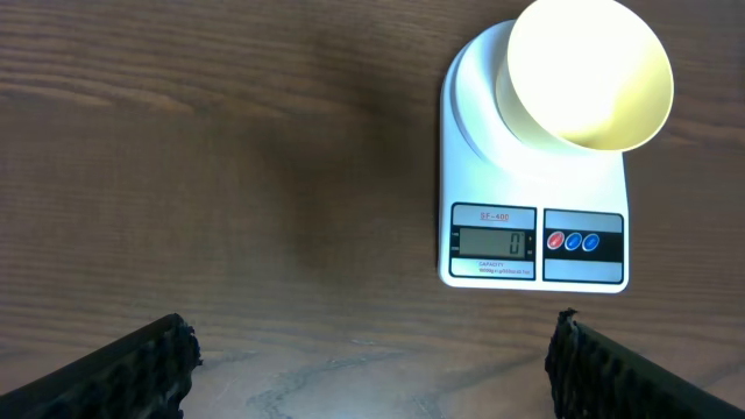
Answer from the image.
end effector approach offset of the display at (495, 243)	17.2 centimetres
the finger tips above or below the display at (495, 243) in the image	below
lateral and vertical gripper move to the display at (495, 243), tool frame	right: 8.9 centimetres and down: 7.5 centimetres
